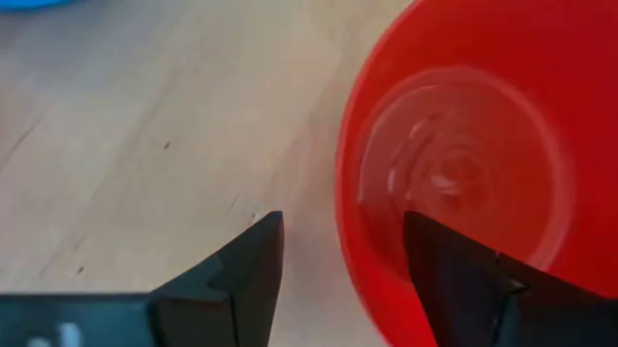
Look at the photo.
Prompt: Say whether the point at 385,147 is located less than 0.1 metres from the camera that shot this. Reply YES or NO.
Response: NO

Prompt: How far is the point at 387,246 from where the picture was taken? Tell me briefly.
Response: Estimated at 0.12 metres.

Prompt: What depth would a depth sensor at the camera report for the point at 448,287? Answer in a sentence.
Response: It's about 0.08 metres away.

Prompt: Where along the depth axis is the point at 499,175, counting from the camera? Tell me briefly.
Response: Maybe 0.13 metres.

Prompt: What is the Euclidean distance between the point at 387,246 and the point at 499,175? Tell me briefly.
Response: Around 0.06 metres.

